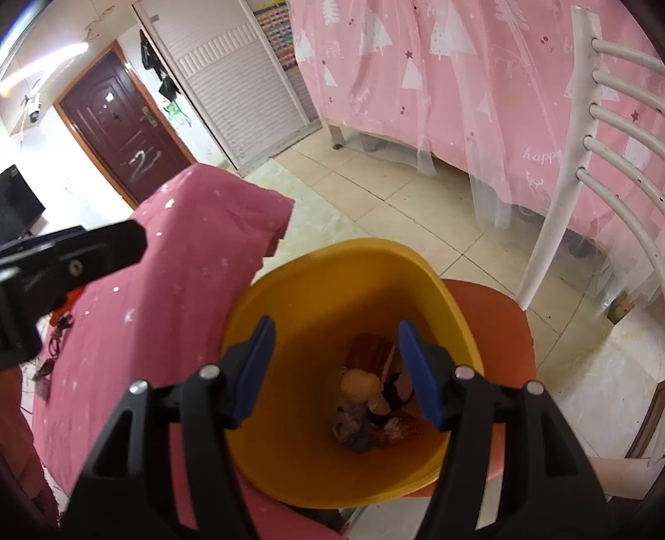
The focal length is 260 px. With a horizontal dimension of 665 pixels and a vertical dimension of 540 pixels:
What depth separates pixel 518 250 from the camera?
32.33 inches

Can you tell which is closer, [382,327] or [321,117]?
[382,327]

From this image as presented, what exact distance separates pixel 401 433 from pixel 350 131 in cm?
189.1

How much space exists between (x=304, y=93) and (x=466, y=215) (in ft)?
5.850

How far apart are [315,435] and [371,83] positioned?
131.4 cm

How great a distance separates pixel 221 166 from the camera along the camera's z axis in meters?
2.436

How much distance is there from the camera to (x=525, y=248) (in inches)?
31.92

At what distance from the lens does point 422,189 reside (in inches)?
47.25

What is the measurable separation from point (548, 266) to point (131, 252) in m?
0.419

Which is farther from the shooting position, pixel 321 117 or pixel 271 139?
pixel 271 139

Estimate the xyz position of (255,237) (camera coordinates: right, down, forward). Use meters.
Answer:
(-0.100, -0.029, 0.302)

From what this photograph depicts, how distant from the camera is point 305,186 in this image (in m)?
1.586

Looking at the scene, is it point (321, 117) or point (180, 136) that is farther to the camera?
point (180, 136)

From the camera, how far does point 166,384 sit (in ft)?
0.384

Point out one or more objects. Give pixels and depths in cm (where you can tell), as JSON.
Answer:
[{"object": "orange chair seat", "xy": [493, 319], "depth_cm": 32.6}, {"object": "yellow trash bin", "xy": [291, 307], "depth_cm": 28.3}, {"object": "dark cable", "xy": [61, 323]}, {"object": "pale crumpled ball", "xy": [359, 384], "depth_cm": 32.8}]

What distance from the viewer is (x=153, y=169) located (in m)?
2.057

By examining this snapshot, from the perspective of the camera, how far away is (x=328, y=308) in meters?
0.304

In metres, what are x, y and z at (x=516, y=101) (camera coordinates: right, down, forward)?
(0.549, -0.490, 0.517)
